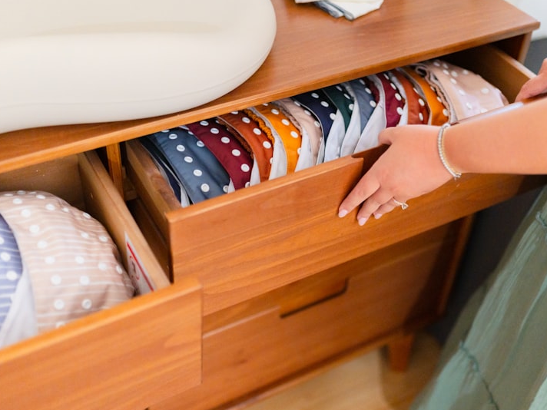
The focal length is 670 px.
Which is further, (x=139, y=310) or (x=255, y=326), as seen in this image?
(x=255, y=326)

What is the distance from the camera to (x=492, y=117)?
27.7 inches

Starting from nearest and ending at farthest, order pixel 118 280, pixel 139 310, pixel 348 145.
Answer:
pixel 139 310 < pixel 118 280 < pixel 348 145

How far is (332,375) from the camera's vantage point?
1428 millimetres

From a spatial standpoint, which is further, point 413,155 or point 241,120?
point 241,120

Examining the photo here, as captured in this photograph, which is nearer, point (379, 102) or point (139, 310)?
point (139, 310)

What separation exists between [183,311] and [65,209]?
24 cm

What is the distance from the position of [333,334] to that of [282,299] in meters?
0.18

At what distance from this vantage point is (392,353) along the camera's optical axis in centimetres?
141

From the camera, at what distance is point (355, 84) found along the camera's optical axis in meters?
1.02

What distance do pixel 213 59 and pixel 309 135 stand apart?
20cm

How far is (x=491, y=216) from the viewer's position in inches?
51.0

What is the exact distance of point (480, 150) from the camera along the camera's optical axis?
71cm

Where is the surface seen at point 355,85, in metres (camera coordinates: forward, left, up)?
(1.02, -0.12, 0.18)

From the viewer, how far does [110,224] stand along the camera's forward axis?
0.87 m

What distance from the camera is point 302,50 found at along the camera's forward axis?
933 millimetres

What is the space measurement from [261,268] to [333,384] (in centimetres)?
65

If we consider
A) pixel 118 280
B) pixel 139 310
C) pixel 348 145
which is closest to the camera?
pixel 139 310

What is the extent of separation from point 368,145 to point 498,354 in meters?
0.42

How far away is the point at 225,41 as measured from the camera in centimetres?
83

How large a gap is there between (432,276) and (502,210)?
7.2 inches

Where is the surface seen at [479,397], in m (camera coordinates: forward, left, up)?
(1.14, -0.36, -0.33)

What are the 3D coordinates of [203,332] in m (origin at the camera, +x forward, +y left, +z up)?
(1.03, 0.11, -0.19)
